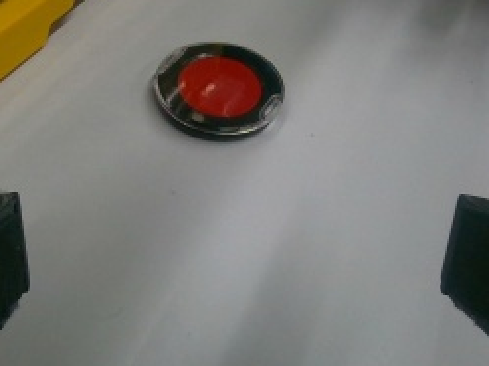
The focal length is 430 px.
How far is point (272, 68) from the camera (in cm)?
21.1
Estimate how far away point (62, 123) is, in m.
0.19
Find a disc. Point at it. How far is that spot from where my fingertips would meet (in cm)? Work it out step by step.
Where the fingertips would meet: pixel (235, 204), depth ≈ 11.2 cm
Disc: pixel (218, 90), depth ≈ 20.1 cm
Forward = object depth - fingertip depth = 20.1 - 11.2 = 8.9 cm
Right of the fingertips ≈ 0.1 cm
Down from the fingertips ≈ -4.9 cm
Distance = sqrt(forward^2 + right^2 + down^2) = sqrt(8.9^2 + 0.1^2 + (-4.9)^2) = 10.2 cm
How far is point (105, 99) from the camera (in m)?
0.20
